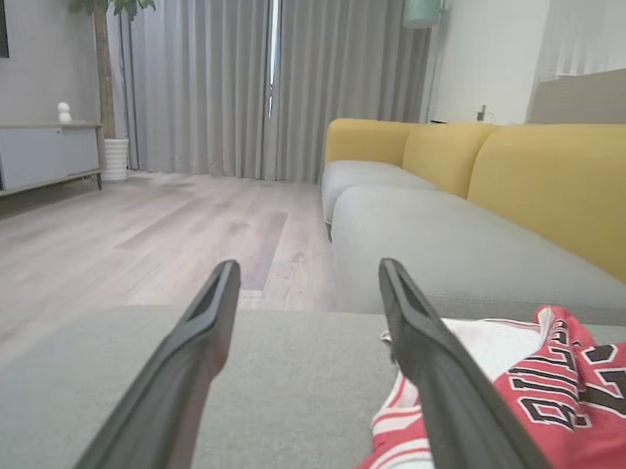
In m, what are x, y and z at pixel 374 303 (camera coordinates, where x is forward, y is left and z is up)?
(0.660, -0.114, -0.129)

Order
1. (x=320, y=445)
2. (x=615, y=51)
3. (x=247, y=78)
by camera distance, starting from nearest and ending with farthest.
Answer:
1. (x=320, y=445)
2. (x=615, y=51)
3. (x=247, y=78)

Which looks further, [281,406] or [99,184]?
[99,184]

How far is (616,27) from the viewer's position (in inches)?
60.78

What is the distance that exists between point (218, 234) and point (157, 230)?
0.327 meters

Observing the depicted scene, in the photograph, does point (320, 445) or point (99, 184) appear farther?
point (99, 184)

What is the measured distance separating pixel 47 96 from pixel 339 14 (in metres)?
2.552

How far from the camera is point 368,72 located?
3472 mm

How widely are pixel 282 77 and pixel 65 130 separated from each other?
1.998 metres

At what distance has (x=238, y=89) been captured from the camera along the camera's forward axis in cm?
350.8

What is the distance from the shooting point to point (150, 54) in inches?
133.78

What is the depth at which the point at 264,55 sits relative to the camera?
3.425 metres

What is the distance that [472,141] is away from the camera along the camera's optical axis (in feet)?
5.492

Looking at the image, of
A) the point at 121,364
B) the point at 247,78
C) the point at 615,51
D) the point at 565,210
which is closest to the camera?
the point at 121,364

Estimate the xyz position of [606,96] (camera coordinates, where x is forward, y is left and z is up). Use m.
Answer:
(1.274, -1.064, 0.501)

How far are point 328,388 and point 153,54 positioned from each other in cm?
393.4

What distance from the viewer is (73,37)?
271.4cm

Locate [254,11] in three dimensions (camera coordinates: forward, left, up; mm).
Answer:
(3314, 551, 2093)

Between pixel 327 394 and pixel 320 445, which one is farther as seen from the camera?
pixel 327 394

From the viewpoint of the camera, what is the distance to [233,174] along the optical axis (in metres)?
3.724

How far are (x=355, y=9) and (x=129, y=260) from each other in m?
3.115

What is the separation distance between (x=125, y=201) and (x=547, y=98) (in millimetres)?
2511

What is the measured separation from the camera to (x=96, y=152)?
2.574 meters
